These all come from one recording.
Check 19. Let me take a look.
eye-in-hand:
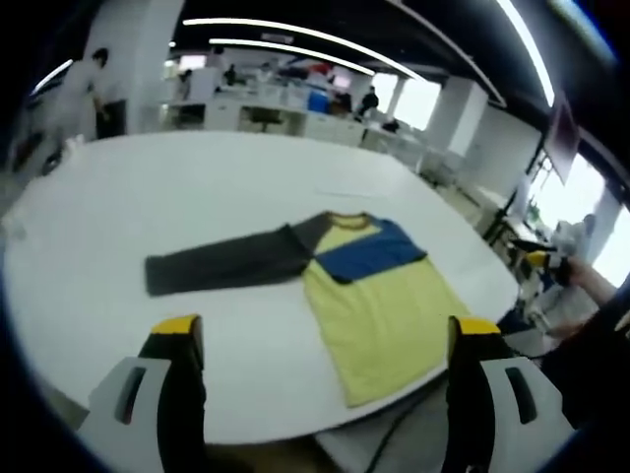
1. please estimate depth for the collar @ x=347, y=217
About 1.9 ft.
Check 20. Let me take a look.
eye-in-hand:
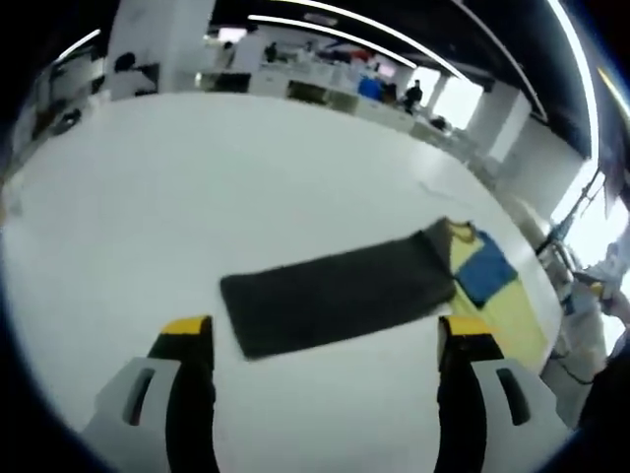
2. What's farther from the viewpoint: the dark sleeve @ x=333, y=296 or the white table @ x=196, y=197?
Looks like the white table.
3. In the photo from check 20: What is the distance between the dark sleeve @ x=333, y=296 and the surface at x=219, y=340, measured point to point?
It comes to 0.4 ft.
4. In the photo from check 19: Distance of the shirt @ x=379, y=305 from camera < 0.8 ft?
no
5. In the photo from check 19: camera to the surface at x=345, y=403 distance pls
Approximately 0.7 ft.
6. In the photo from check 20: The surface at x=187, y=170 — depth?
The depth is 0.9 ft.
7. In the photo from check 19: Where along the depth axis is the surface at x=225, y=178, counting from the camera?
Around 1.8 ft.
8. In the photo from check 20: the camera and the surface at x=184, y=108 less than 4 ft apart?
yes
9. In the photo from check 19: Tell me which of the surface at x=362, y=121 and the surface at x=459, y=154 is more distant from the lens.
Looks like the surface at x=459, y=154.
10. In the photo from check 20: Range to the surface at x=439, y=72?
Its depth is about 13.1 ft.
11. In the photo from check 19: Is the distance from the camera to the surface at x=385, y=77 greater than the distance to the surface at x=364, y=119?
yes
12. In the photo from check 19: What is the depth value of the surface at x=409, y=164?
I'd say 7.9 ft.
